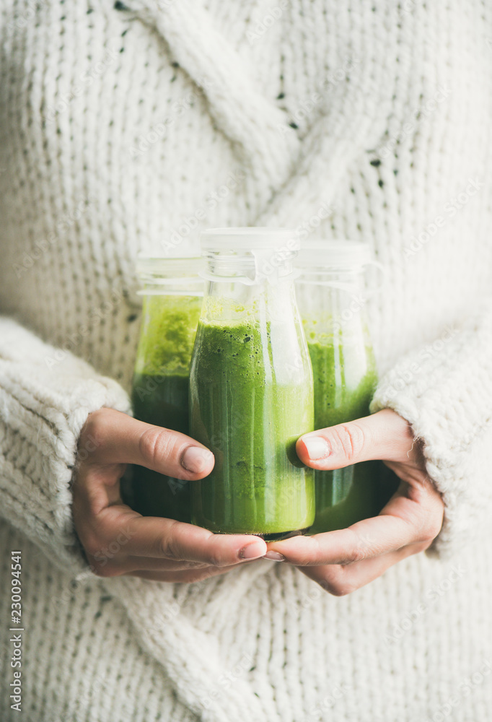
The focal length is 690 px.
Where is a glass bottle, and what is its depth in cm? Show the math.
Pixel: (252, 388)
Edge pixels: (246, 228), (257, 533)
Apparent size = sqrt((257 - 246)^2 + (533 - 228)^2) = 305 px
True size ≈ 15.3 cm
Distance from the camera = focal length * true size / apparent size = 690 * 15.3 / 305 = 34.6 cm
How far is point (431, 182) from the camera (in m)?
0.428
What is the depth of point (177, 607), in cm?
43.2
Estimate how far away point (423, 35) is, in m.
0.423
